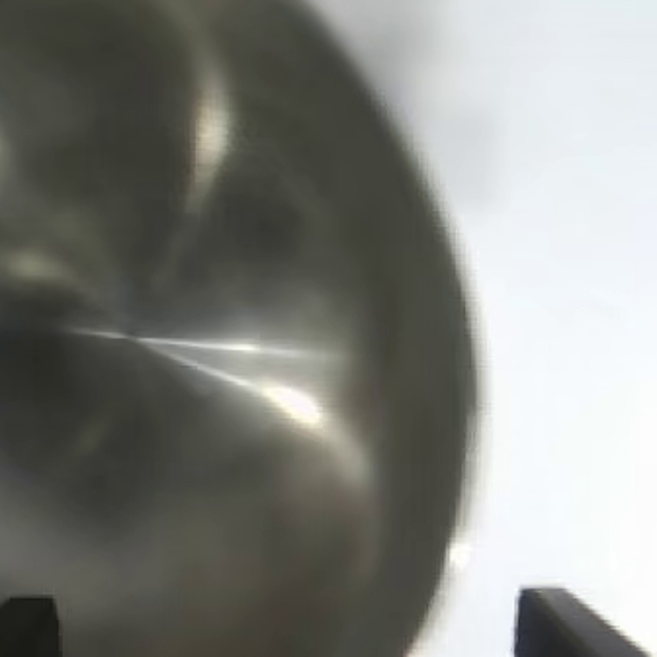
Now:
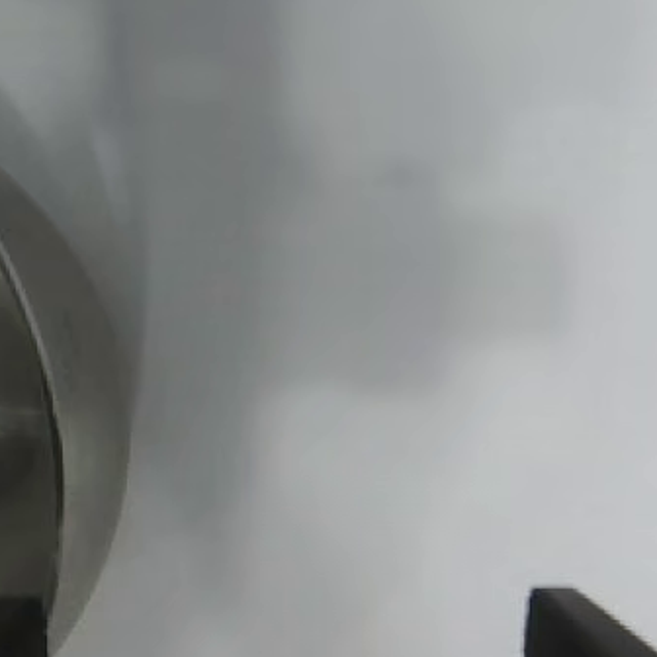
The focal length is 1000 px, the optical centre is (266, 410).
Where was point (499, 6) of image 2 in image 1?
out of view
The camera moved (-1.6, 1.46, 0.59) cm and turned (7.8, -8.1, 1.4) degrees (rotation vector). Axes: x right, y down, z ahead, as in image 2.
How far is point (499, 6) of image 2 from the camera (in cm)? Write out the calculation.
In image 1: out of view, so can't triangulate
Estimated depth ≈ 27.6 cm
